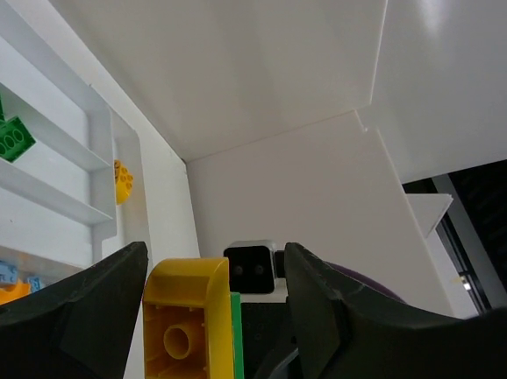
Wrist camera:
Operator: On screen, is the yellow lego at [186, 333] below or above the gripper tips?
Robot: below
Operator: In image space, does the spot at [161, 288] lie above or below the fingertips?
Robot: below
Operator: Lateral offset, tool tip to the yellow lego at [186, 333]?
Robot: 0.4 in to the left
